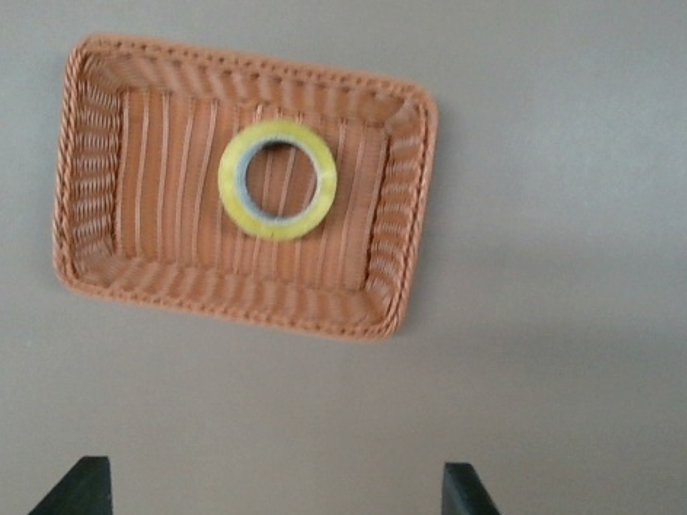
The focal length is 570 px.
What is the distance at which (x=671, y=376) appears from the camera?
24.75 inches

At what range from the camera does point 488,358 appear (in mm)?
620

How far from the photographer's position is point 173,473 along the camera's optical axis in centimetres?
62.6

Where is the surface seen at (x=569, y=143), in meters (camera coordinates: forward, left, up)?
(0.593, -0.231, 0.116)

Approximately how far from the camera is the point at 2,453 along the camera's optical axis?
617 mm

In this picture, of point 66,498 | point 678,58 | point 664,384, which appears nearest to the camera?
point 66,498

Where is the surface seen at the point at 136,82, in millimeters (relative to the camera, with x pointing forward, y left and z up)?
(555, 207, 174)

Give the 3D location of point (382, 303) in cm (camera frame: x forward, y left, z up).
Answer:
(55.9, -3.7, -4.6)

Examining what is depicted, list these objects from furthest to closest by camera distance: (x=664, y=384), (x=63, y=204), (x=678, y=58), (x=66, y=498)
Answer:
(x=664, y=384)
(x=678, y=58)
(x=63, y=204)
(x=66, y=498)

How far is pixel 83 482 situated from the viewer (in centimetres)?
12.9

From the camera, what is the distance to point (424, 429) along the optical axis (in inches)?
24.72

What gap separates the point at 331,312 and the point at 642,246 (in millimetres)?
337

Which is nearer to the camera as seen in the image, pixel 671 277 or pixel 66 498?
pixel 66 498

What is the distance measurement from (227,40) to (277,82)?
8.8cm

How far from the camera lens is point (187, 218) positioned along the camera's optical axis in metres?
0.587

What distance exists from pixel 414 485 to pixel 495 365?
165 millimetres

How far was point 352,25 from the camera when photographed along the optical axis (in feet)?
1.874

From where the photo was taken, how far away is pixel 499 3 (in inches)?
22.57

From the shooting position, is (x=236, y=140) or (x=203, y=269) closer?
(x=236, y=140)

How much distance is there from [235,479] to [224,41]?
0.476 meters

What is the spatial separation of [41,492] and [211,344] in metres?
0.274

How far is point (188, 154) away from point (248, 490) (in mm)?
381

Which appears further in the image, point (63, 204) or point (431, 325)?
point (431, 325)
